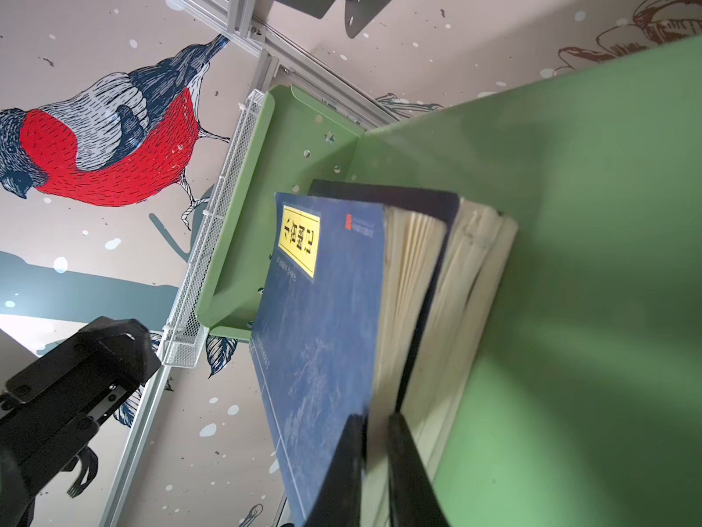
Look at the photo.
Prompt: How far is the point at (178, 107) away from the top book at (320, 319)? A rough figure will do.
Response: distance from the point at (178, 107) to the top book at (320, 319) is roughly 22 inches

Prompt: Where along the depth axis is the point at (323, 240), counting from the camera? A rough figure will do.
Response: From where the picture was taken, the point at (323, 240) is about 6 inches away.

Prompt: Check whether the point at (543, 28) lies at a greater depth than the top book at (320, 319).
Response: Yes

Prompt: Of the two, the point at (635, 273) and the point at (585, 45), which one is farther back?
Response: From the camera's viewpoint, the farther of the point at (635, 273) and the point at (585, 45) is the point at (585, 45).

Prompt: I'm trying to figure out how much farther back the point at (178, 107) is than the point at (589, 384). Any idea? A rough figure will do.
Response: The depth of the point at (178, 107) exceeds that of the point at (589, 384) by 18 inches.

Prompt: What distance is the point at (53, 294) from the camera at? A rough figure will do.
Response: From the lens, the point at (53, 294) is about 21 inches away.

